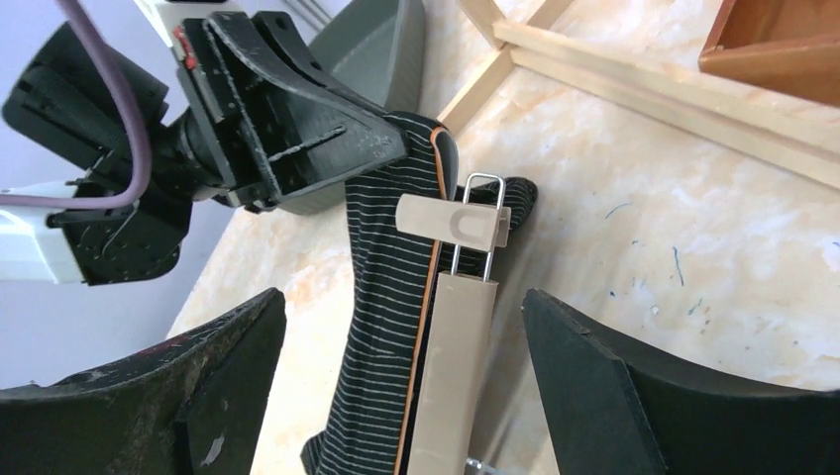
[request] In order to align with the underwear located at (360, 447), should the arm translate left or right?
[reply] left
